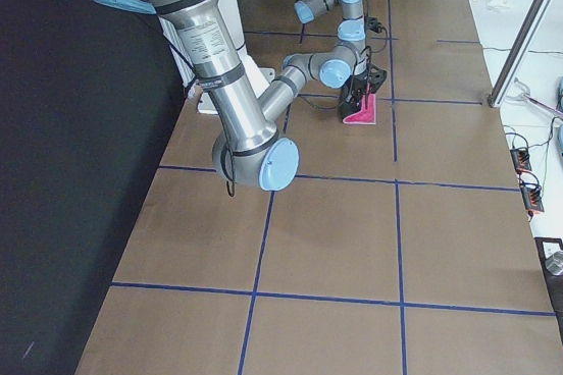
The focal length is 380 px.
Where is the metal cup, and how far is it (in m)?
(558, 263), 1.078 m
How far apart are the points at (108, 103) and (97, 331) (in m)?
0.632
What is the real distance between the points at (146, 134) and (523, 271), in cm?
132.1
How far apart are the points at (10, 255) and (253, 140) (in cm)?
56.8
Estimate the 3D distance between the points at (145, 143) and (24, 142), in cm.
57.7
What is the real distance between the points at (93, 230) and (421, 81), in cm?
127.6
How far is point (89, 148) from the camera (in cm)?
102.8
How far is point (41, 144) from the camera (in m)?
0.844
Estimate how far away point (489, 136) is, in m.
1.351
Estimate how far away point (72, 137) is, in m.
0.954
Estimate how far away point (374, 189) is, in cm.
121.8
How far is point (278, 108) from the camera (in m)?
1.014
